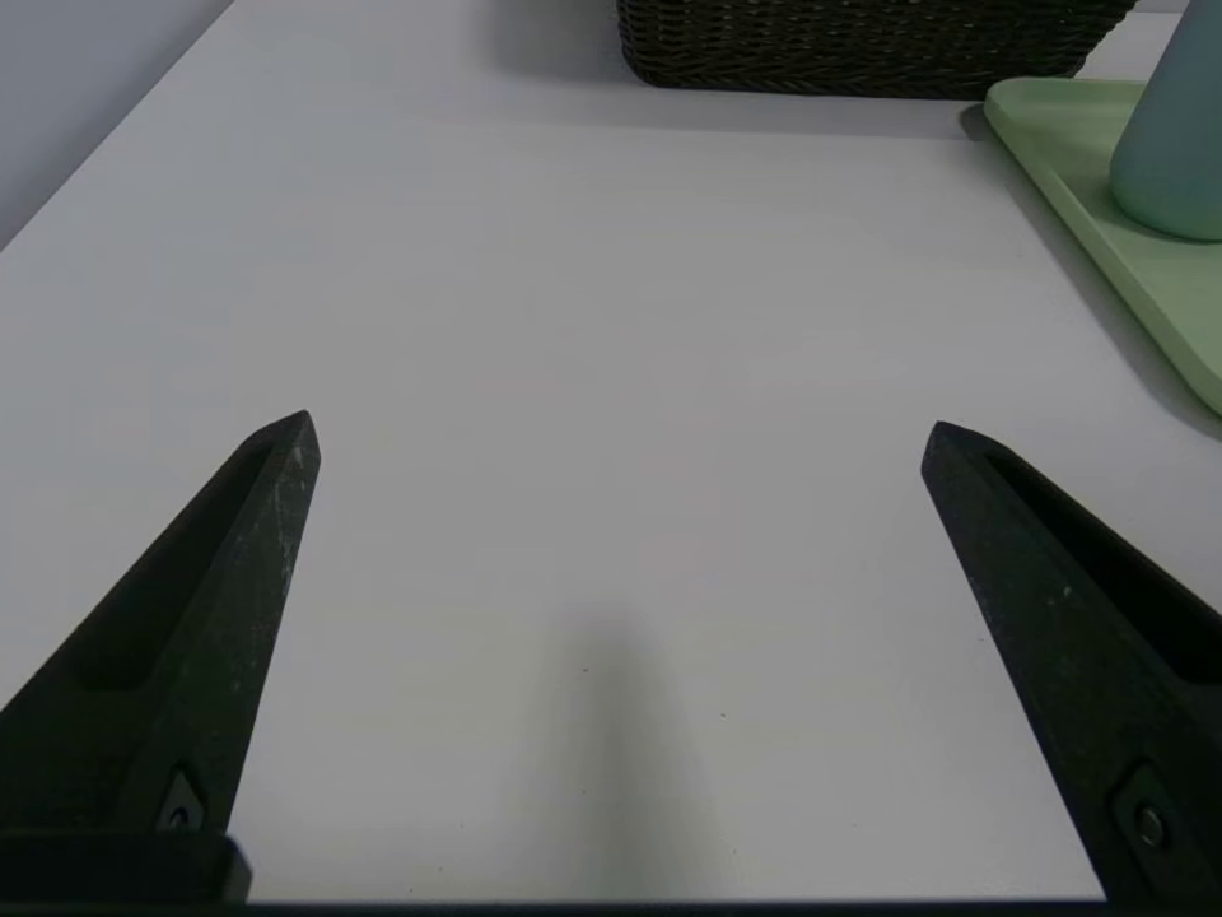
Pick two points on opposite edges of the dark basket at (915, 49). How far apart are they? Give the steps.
Actual size ~ 23.7 cm
Edges: (623, 49), (1091, 49)
Size in the image = 1091 - 623 = 468 px
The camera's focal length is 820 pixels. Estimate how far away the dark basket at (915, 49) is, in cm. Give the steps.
Distance = focal length * actual size / size in the image = 820 * 23.7 / 468 = 41.5 cm
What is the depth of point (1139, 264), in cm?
32.2
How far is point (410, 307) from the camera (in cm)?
29.8
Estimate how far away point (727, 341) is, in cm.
28.6
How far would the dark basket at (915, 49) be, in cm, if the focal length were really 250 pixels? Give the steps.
Distance = focal length * actual size / size in the image = 250 * 23.7 / 468 = 12.7 cm
